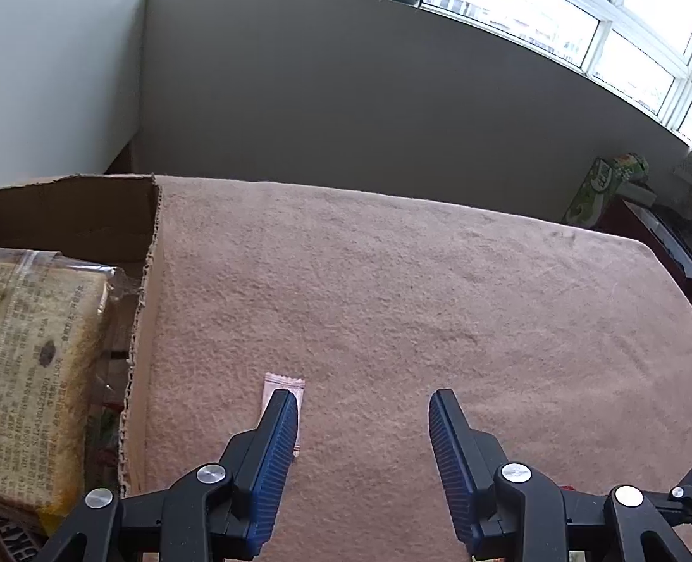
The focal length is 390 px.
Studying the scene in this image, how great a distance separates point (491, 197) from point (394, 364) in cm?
83.6

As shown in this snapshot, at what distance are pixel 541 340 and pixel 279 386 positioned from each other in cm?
20.6

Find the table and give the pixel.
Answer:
(498, 322)

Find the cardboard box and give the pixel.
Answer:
(143, 335)

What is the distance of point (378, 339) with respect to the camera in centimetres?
24.6

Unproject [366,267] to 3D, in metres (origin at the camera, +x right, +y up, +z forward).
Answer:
(0.016, 0.010, 0.296)

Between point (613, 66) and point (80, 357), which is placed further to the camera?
point (613, 66)

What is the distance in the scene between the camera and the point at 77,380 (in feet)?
0.406

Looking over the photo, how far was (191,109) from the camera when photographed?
27.40 inches

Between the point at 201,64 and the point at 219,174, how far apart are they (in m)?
0.254

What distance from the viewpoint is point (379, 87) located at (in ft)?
2.360

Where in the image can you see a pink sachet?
(296, 389)

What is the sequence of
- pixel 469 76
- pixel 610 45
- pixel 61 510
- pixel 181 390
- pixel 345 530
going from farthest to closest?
pixel 610 45
pixel 469 76
pixel 181 390
pixel 345 530
pixel 61 510

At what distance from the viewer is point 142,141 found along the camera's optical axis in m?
0.720

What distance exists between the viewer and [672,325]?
1.133ft

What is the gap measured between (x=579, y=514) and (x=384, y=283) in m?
0.233

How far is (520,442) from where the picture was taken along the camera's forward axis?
0.206 m

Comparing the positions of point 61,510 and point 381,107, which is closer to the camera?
point 61,510

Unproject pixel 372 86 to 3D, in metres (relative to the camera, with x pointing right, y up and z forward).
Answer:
(0.050, 0.394, 0.716)

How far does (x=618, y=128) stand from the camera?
2.642ft
